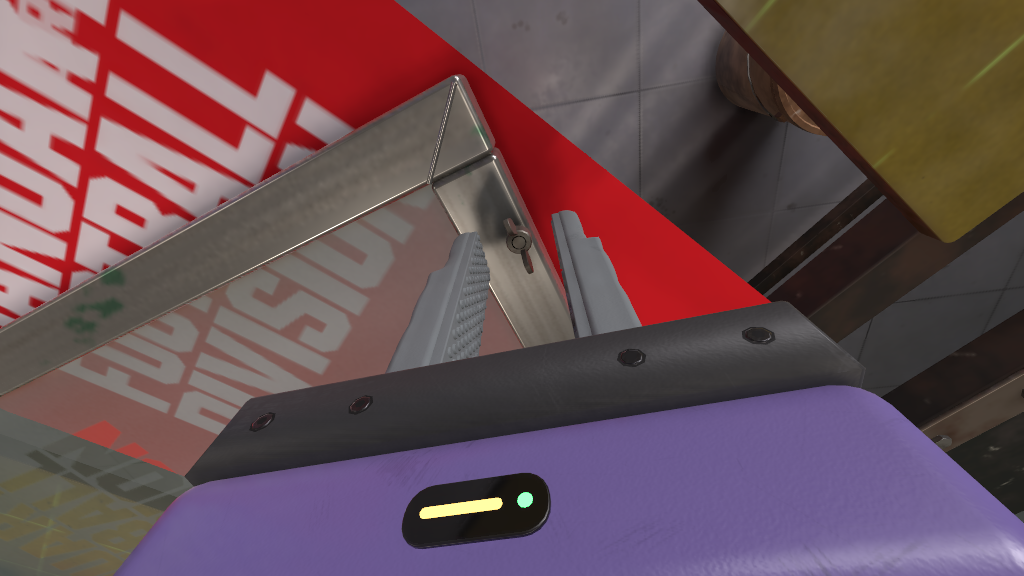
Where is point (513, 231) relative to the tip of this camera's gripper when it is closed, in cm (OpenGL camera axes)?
(-0.3, 0.5, 1.0)

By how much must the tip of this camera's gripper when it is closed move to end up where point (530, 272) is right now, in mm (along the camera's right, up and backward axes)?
(5, -13, 1)

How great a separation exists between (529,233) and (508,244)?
0.011 metres

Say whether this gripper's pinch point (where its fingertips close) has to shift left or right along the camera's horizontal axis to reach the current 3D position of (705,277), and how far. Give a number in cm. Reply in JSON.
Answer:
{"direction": "right", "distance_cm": 11.4}

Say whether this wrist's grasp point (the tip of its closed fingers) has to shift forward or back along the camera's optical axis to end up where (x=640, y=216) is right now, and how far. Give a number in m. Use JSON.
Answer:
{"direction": "forward", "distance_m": 0.037}

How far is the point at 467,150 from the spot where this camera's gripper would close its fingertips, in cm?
5.0

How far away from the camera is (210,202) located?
0.734 ft

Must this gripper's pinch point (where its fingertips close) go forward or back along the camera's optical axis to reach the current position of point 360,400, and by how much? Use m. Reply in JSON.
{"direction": "back", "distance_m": 0.110}

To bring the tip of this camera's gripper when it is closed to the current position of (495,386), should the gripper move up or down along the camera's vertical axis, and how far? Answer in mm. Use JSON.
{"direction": "down", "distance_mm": 37}

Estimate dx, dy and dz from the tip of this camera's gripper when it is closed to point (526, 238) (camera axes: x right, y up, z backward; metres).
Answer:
(0.003, 0.003, 0.000)

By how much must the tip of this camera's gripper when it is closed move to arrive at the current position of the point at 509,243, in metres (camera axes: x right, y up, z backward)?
(-0.005, 0.001, -0.001)

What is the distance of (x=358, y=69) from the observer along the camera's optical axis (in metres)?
0.190

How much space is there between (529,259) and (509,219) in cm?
2.2

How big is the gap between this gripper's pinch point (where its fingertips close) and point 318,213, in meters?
0.102

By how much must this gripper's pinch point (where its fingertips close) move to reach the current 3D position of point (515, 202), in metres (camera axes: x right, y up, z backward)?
(-0.002, 0.022, -0.008)

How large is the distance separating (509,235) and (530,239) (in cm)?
1.3

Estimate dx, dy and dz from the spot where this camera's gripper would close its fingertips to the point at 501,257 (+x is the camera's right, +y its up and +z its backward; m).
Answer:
(-0.009, -0.004, -0.022)

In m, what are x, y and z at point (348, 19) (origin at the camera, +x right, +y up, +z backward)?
(-0.074, 0.122, -0.179)

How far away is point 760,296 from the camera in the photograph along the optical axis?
245mm

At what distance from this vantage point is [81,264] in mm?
244
